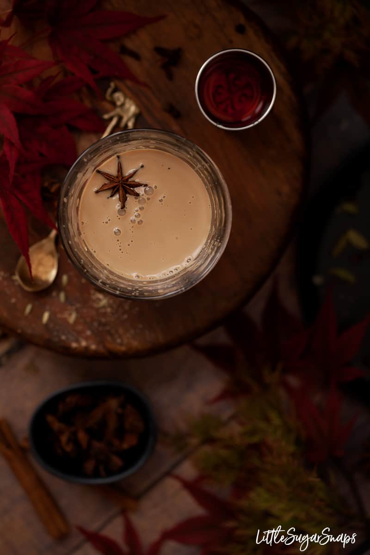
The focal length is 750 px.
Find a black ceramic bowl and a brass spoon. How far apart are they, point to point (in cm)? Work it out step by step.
Black ceramic bowl: pixel (99, 389), depth: about 45.5 cm
Brass spoon: pixel (39, 265), depth: about 39.2 cm
Gap in the image plane: about 7.8 cm
Depth gap = 45.5 - 39.2 = 6.3 cm
Distance = sqrt(gap in the image plane^2 + depth gap^2) = sqrt(7.8^2 + 6.3^2) = 10.0 cm
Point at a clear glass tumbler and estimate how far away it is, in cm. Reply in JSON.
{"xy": [105, 272], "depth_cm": 37.8}
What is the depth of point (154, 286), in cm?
38.0
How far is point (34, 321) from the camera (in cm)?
39.6
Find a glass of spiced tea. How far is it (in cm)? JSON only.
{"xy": [144, 213], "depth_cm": 37.7}
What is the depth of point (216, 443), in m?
0.470
